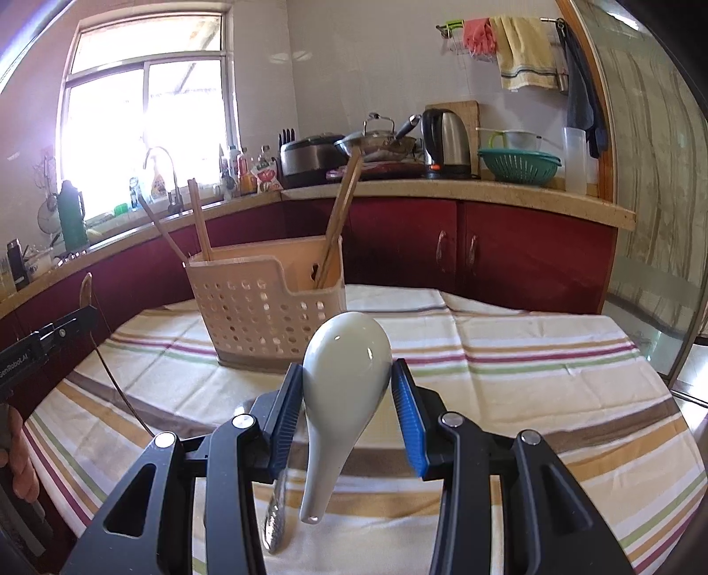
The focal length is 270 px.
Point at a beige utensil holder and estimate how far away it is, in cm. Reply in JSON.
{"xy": [259, 304], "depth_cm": 27.8}
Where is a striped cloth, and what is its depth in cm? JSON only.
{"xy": [571, 378], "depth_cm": 23.2}
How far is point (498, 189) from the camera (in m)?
0.46
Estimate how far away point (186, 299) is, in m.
0.82
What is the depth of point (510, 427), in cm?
20.2
